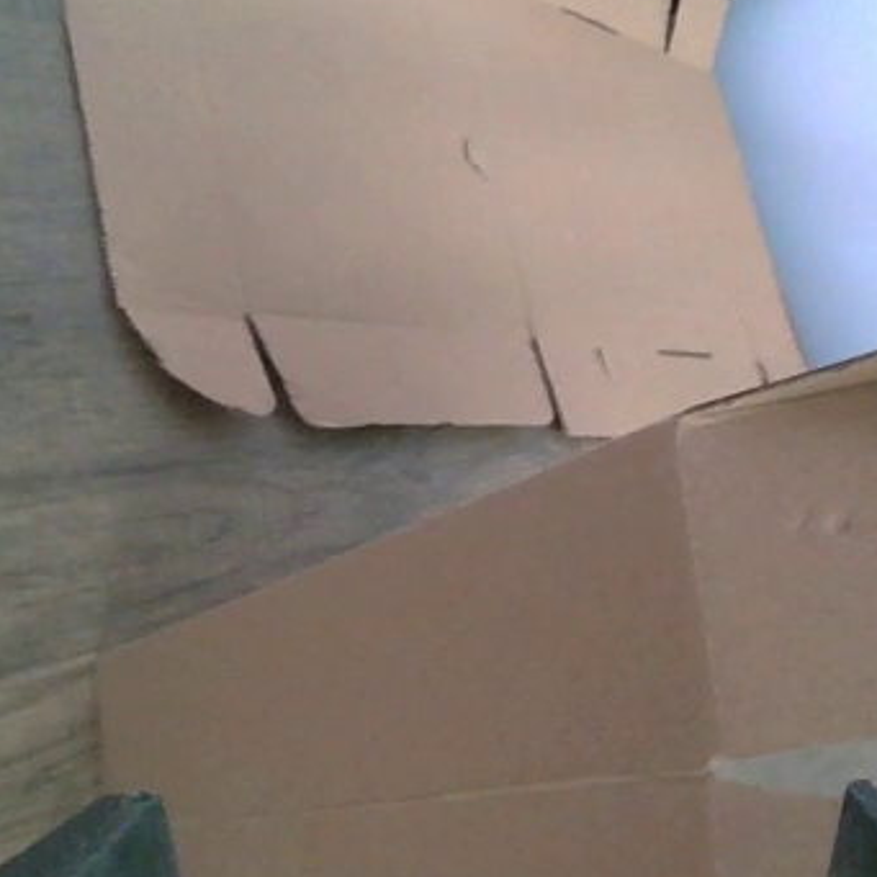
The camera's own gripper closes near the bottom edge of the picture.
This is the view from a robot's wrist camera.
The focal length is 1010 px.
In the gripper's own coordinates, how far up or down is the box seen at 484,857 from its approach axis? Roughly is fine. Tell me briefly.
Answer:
The box seen at 484,857 is 8 cm down.
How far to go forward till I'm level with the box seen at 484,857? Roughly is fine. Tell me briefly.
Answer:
8 cm more.
